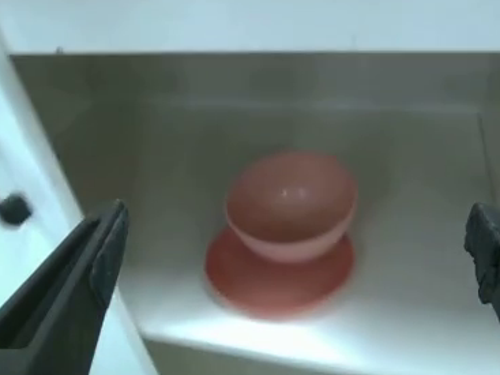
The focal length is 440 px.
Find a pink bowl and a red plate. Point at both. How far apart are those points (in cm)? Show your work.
Pink bowl: pixel (290, 201), depth ≈ 53.5 cm
Red plate: pixel (275, 289), depth ≈ 46.5 cm
Difference in the image plane ≈ 9.9 cm
Depth difference = 53.5 − 46.5 = 7.0 cm
Straight-line distance = √(difference in the image plane² + depth difference²) = √(9.9² + 7.0²) = 12.1 cm
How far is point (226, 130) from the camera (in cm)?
72.5
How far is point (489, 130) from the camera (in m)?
0.599
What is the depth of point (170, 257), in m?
0.537
